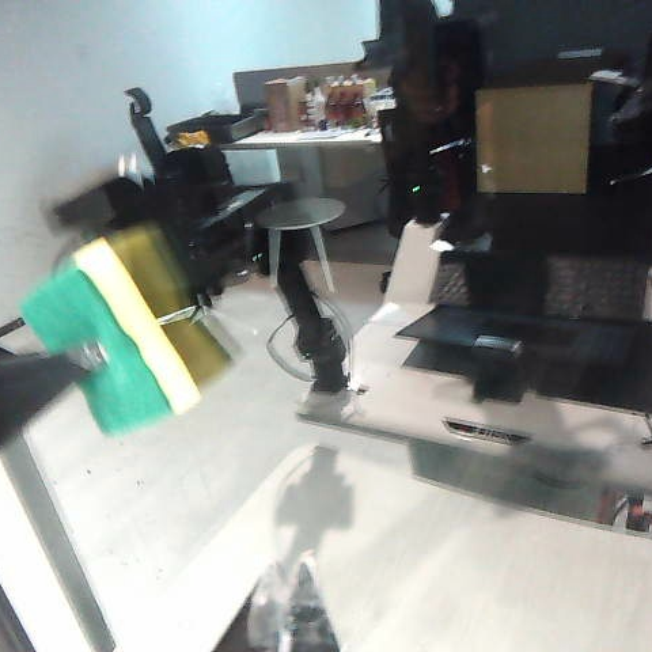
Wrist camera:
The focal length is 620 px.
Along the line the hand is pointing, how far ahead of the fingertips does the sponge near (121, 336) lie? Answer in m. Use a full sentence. The approach depth from the fingertips to the sponge near (121, 336) is about 0.244 m.
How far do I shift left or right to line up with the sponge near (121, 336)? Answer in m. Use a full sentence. The left/right gap between the gripper fingers and the sponge near (121, 336) measures 0.131 m to the left.
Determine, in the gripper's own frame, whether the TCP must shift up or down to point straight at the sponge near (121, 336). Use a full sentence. In the gripper frame, pointing straight at the sponge near (121, 336) requires the gripper to move down.
